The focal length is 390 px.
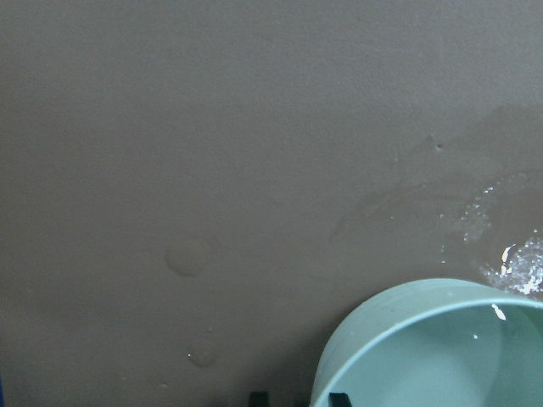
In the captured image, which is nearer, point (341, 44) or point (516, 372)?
point (341, 44)

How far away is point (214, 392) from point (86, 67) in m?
0.145

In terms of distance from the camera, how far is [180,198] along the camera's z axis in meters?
0.158

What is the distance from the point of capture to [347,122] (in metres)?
0.153

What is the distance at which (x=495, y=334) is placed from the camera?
0.165 m

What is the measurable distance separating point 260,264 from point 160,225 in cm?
4.3

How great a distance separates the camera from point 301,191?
0.158 m

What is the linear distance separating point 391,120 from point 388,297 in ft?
0.233

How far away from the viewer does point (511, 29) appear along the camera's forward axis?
146 mm

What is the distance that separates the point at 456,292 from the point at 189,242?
10.8 centimetres

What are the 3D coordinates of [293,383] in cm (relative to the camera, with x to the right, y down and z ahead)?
(0.9, 7.9, 17.5)

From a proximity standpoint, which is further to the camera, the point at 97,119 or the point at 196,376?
the point at 196,376

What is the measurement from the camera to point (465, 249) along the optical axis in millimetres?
163

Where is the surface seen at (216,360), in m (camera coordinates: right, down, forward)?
(-0.024, 0.068, 0.172)

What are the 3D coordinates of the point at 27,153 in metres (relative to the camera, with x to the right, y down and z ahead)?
(-0.095, -0.020, 0.154)

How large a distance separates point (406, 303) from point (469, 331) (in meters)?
0.035

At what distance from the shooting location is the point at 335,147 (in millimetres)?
154

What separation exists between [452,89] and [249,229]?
3.76 inches

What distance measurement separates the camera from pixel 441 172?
0.514 ft

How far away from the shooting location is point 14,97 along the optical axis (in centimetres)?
14.9
